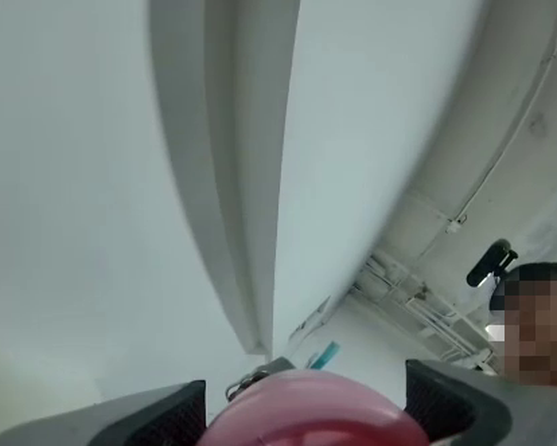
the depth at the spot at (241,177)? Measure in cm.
51.7 cm.
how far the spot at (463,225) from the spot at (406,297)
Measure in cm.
110.3 cm.
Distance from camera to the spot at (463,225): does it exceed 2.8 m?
No.
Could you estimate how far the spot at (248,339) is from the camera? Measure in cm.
130.6 cm.
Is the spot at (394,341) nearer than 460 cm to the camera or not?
Yes.
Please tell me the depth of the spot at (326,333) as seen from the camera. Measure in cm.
226.1 cm.
